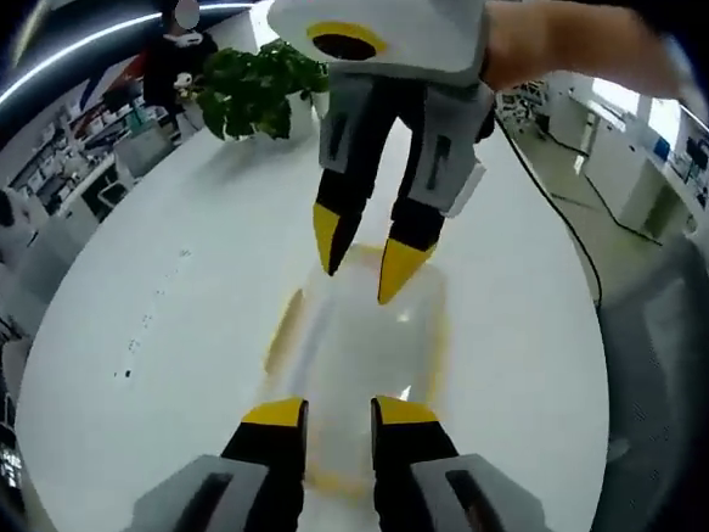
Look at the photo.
1. I need to know: is the round white table near (150, 263) over 60 centimetres from the camera?
No
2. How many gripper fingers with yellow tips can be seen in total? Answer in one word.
Four
3. Straight-line distance, the spot at pixel (189, 403) to the round white table near (150, 263), in centimeters? Leave out the unit.
30.9
4. If I'm looking through this camera, how far away is the spot at pixel (189, 403), in centimeters? Leave out the unit.
20.9
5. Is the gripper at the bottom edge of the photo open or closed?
The gripper at the bottom edge is open.
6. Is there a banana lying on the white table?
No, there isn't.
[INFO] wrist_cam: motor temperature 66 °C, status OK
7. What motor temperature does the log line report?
The log line reports a motor temperature of 66 °C.
